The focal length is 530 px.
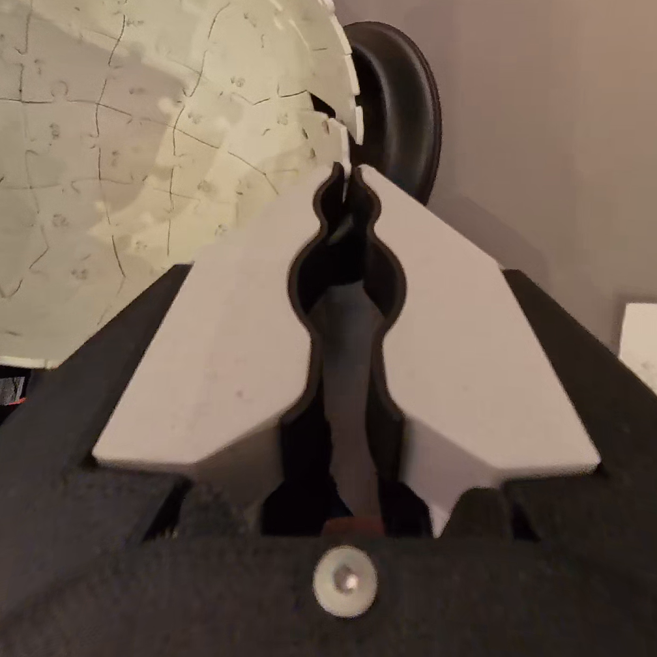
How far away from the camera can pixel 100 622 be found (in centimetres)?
5.4

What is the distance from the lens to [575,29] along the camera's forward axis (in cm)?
11.2

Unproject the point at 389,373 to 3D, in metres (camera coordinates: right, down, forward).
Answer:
(0.009, 0.005, 0.078)

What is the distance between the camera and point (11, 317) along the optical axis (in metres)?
0.14

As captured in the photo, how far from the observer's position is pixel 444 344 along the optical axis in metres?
0.08

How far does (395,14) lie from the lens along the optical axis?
0.505 ft

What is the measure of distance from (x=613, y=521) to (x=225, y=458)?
45mm

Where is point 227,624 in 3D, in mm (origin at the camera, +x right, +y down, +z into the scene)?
(-9, 25, 53)

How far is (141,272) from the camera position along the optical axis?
0.569 feet

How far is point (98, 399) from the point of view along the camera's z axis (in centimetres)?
7.6

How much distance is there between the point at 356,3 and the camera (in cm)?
16.7
